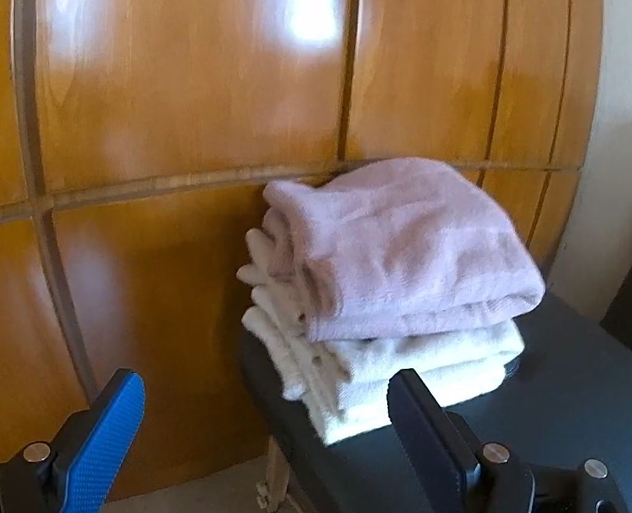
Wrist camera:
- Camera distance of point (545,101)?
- 776 mm
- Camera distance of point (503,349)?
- 397 mm
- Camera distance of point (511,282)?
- 349 mm
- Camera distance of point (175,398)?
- 558 mm
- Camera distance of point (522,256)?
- 366 mm
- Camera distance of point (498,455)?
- 68 mm
